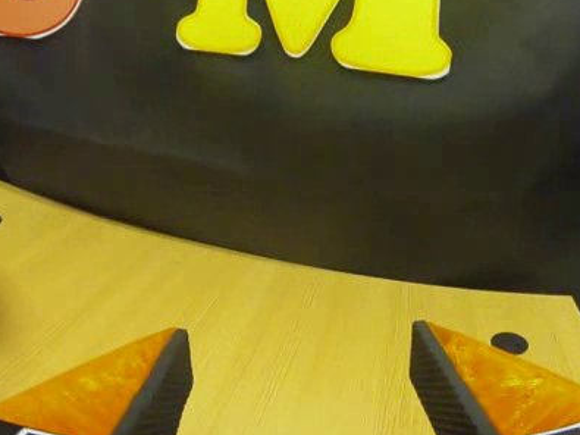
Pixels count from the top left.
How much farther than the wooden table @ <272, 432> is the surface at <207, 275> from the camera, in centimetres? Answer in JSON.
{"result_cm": 24.1}

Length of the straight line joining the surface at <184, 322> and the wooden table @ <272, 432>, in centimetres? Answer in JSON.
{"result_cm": 20.5}

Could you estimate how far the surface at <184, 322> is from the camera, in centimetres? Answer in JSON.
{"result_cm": 57.6}

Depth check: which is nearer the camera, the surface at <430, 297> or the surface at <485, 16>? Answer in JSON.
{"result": "surface at <485, 16>"}

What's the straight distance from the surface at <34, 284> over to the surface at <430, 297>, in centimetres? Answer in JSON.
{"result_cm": 56.3}

